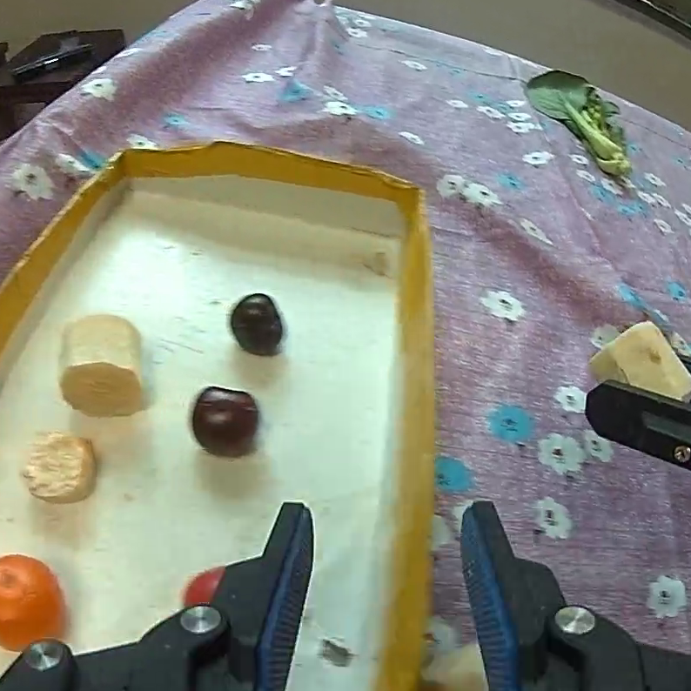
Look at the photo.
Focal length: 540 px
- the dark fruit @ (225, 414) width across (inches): 1
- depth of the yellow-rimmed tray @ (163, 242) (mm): 276
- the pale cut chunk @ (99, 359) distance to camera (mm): 190
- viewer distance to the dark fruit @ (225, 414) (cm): 20
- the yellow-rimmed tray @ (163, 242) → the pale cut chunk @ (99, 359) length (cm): 11
